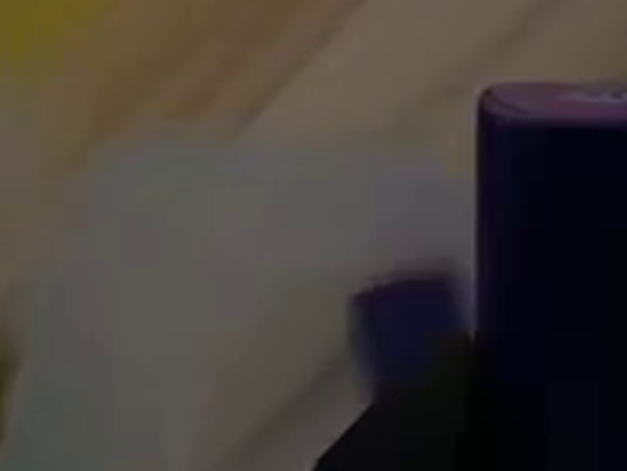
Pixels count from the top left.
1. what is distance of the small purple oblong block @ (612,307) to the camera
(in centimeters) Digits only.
8.4
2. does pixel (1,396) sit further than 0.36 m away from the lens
nope
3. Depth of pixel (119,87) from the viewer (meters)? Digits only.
0.289
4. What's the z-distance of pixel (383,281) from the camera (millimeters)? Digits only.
249
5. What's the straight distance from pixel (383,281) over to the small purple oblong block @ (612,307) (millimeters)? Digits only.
165
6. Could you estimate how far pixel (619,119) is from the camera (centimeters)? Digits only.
8.0
